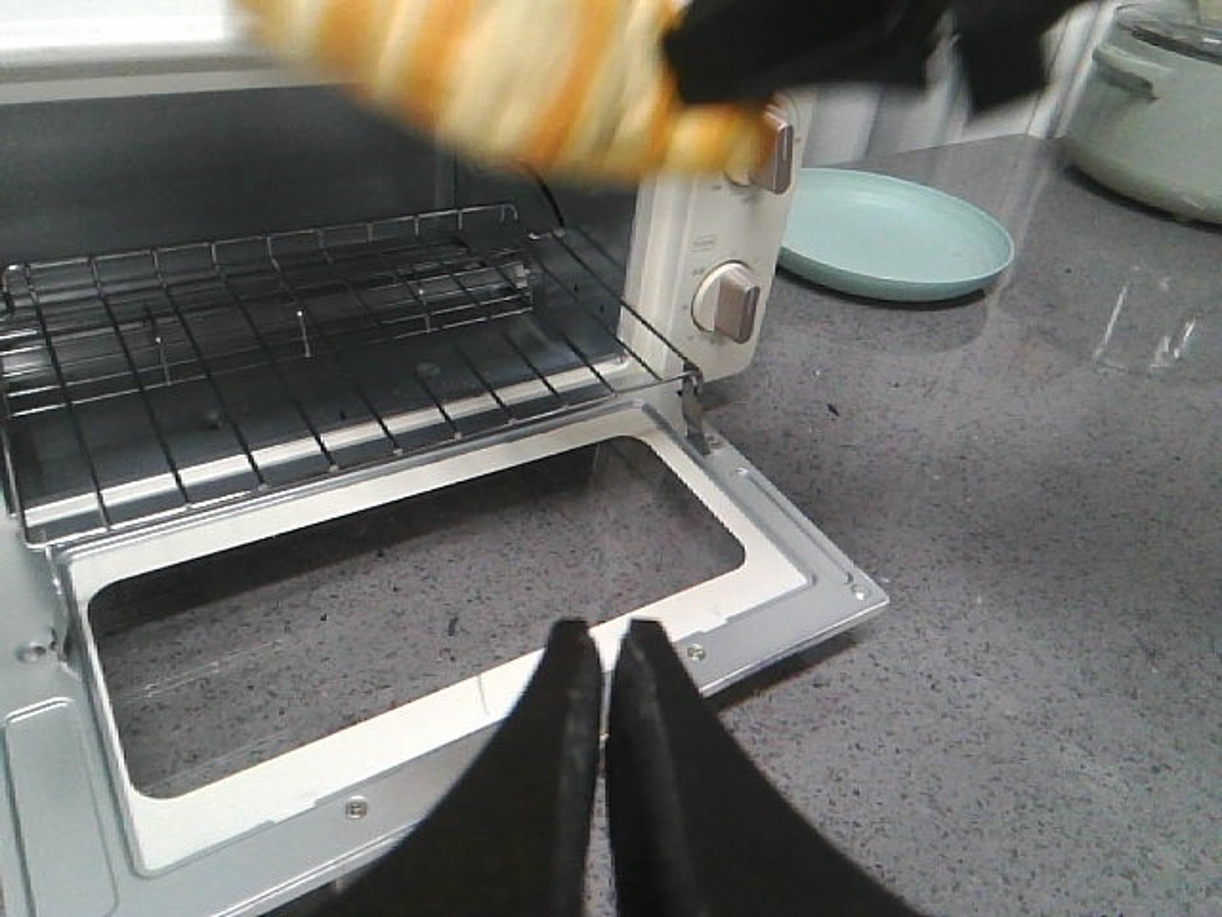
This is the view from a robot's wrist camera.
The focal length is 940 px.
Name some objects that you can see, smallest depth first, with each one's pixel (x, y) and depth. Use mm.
1. white toaster oven: [319, 423]; 398 mm
2. light green plate: [863, 234]; 707 mm
3. gray pot: [1146, 125]; 780 mm

